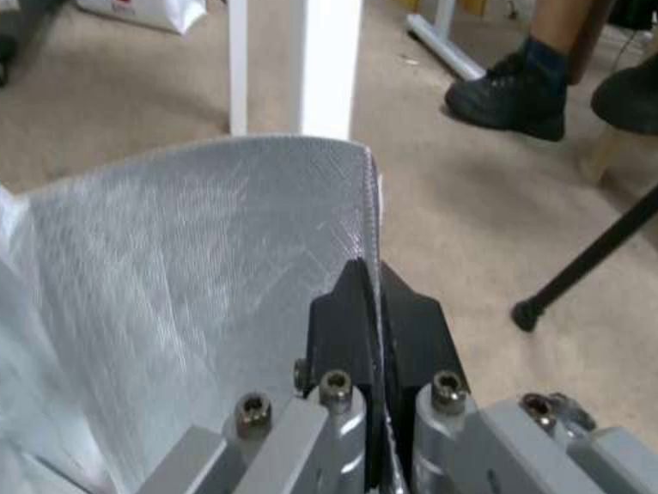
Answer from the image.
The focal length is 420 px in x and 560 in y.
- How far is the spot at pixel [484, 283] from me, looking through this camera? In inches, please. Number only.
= 23.0
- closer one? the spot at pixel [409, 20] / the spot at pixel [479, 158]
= spot at pixel [479, 158]
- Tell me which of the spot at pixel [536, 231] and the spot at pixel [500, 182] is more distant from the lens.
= spot at pixel [500, 182]
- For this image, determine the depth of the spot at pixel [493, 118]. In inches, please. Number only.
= 38.4
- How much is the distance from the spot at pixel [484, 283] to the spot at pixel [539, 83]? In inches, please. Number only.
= 22.0
